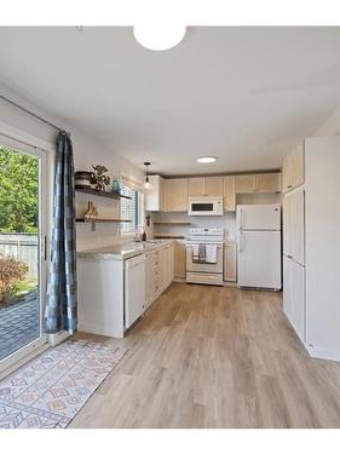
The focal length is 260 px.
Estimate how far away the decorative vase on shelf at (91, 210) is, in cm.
321.7
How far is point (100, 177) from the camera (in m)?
3.303
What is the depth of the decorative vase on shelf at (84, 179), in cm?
294.9
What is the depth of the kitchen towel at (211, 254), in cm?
507.8
